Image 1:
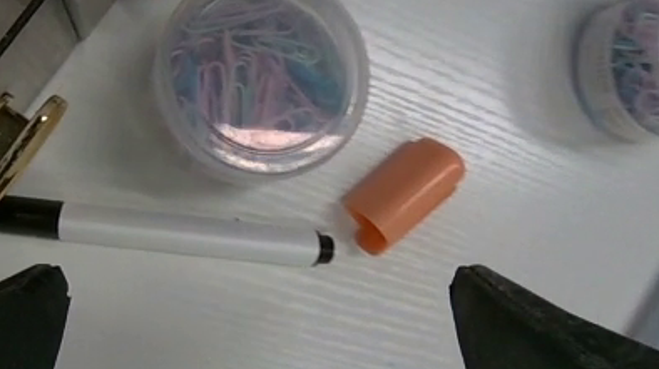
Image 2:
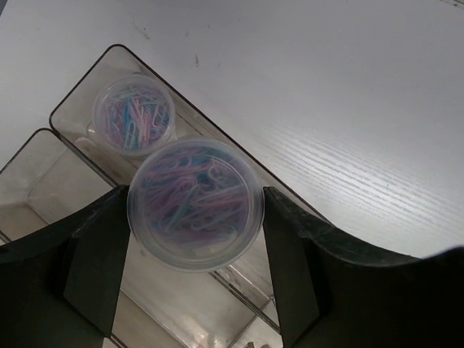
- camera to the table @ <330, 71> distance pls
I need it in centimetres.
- 27.8 cm
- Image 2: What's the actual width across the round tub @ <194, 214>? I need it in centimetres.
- 5.8 cm
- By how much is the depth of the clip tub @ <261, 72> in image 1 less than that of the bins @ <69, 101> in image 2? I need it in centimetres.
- 4.1 cm
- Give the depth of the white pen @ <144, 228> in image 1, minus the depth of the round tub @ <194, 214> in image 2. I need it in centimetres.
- 8.1 cm
